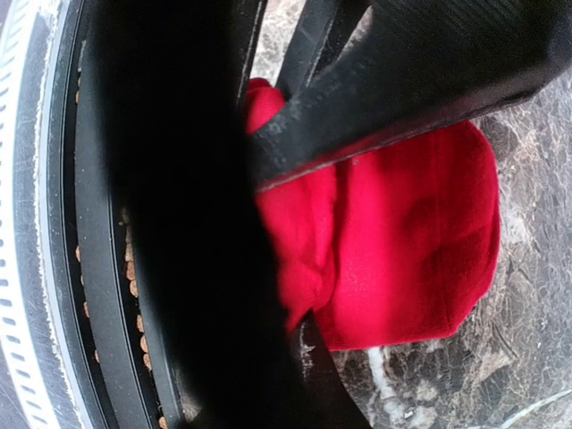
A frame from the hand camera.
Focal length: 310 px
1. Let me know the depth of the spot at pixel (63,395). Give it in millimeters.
The spot at pixel (63,395) sits about 112 mm away.
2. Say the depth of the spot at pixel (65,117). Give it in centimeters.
Approximately 11 cm.
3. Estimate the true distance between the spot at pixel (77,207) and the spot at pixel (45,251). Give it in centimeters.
Somewhere around 3 cm.
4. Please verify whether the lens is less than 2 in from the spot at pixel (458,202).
no
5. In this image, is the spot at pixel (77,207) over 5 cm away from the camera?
yes
